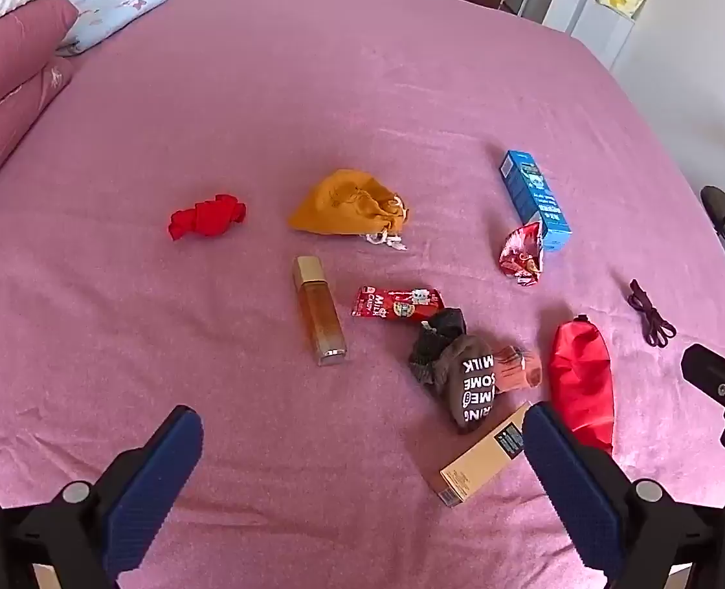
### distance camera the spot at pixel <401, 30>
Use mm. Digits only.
935

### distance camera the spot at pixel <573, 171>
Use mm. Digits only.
685

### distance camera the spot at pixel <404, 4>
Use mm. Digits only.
1108

